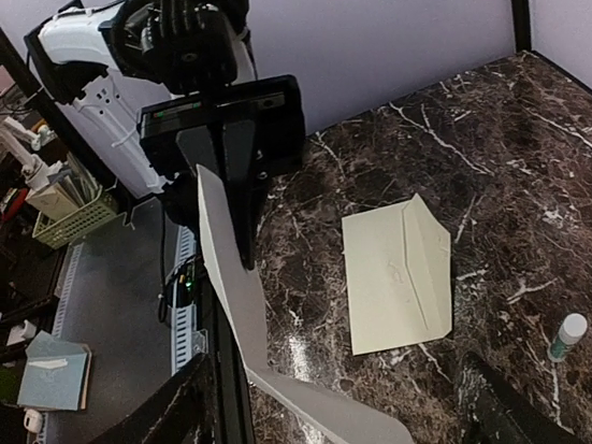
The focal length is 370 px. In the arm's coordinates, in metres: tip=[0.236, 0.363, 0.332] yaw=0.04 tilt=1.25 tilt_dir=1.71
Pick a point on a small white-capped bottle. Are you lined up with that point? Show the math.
Small white-capped bottle: at (574, 326)
Spot straight below the gripper: below the picture
Gap right in the picture ≈ 0.154 m
Gap up in the picture ≈ 0.071 m
Picture right, in the arm's axes = (cos(yaw), sin(yaw)) = (cos(0.04), sin(0.04)) = (0.999, 0.040)
Picture up, in the arm's axes = (-sin(yaw), cos(yaw)) = (-0.040, 0.999)
Move = gap right * picture right + gap up * picture up = 0.154 * (0.999, 0.040) + 0.071 * (-0.040, 0.999) = (0.151, 0.077) m
Goal = tip + move = (0.236, 0.363) + (0.151, 0.077) = (0.387, 0.440) m
Length of the move = sqrt(0.151^2 + 0.077^2) = 0.169 m
Lined up (within 0.02 m)? 0.169 >= 0.02, so no
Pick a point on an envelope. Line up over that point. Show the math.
Envelope: at (398, 249)
Spot straight below the gripper: below the picture
Gap right in the picture ≈ -0.008 m
Gap up in the picture ≈ 0.259 m
Picture right, in the arm's axes = (cos(yaw), sin(yaw)) = (cos(0.04), sin(0.04)) = (0.999, 0.040)
Picture up, in the arm's axes = (-sin(yaw), cos(yaw)) = (-0.040, 0.999)
Move = gap right * picture right + gap up * picture up = -0.008 * (0.999, 0.040) + 0.259 * (-0.040, 0.999) = (-0.018, 0.258) m
Goal = tip + move = (0.236, 0.363) + (-0.018, 0.258) = (0.218, 0.621) m
Length of the move = sqrt((-0.018)^2 + 0.258^2) = 0.259 m
Lined up to begin with (within 0.02 m)? 0.259 >= 0.02, so no
